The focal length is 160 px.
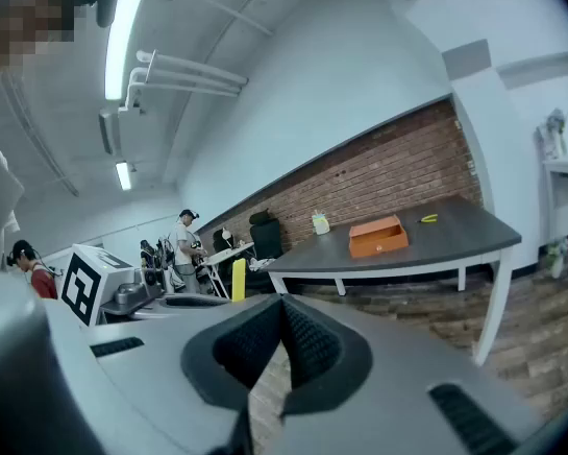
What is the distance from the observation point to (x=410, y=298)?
1.060 meters

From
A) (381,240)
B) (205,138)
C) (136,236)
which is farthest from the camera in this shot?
(136,236)

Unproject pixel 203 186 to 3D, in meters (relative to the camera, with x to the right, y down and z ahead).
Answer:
(-1.646, -0.833, 2.943)

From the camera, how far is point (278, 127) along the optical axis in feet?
4.884

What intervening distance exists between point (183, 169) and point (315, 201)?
3.571 meters

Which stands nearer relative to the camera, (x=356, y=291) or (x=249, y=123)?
(x=356, y=291)

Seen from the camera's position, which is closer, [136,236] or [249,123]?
[249,123]

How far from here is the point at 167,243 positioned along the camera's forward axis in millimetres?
1644

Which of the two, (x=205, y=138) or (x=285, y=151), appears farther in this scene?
(x=205, y=138)

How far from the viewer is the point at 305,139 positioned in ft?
4.449

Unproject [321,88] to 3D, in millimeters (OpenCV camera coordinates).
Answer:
(339, -1222, 1082)

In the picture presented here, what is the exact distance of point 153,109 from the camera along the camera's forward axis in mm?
1573

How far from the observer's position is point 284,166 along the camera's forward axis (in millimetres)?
1610

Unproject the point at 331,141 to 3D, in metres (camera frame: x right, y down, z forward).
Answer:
(0.417, -0.737, 1.217)

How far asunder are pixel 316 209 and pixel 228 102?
1949 millimetres

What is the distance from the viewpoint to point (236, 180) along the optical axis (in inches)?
86.77

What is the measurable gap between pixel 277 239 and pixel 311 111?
1437 millimetres

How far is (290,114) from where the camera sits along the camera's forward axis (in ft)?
4.453

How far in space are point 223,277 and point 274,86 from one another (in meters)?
2.495

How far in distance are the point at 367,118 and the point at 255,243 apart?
1.868m

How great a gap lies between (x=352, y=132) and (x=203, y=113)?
2.422m

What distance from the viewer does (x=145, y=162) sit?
8.623 feet

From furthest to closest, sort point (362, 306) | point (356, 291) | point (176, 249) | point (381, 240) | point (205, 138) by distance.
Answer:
1. point (205, 138)
2. point (176, 249)
3. point (356, 291)
4. point (362, 306)
5. point (381, 240)
